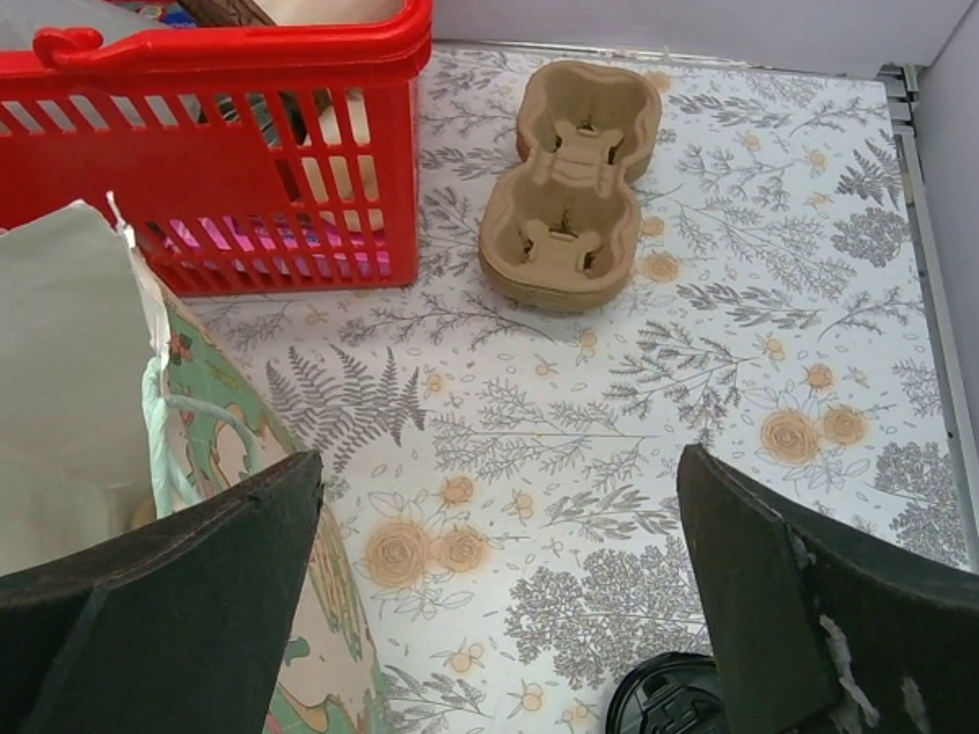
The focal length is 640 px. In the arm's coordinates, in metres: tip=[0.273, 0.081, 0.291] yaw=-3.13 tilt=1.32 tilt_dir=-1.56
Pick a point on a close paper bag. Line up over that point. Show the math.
Close paper bag: at (70, 449)
Spot straight below the gripper: (506, 605)
Offset right in the image: about -0.206 m
Offset up in the image: about 0.054 m
Image right, in the arm's axes = (cos(yaw), sin(yaw)) = (cos(-3.13), sin(-3.13)) = (-1.000, -0.012)
Image up, in the arm's axes = (-sin(yaw), cos(yaw)) = (0.012, -1.000)
Move = offset right * image right + offset up * image up = -0.206 * (-1.000, -0.012) + 0.054 * (0.012, -1.000) = (0.207, -0.052) m
New position = tip + move = (0.273, 0.081) + (0.207, -0.052) = (0.480, 0.029) m
Length of the move = sqrt(0.207^2 + (-0.052)^2) = 0.213 m
Lined up before moving (within 0.02 m)? 0.213 >= 0.02, so no
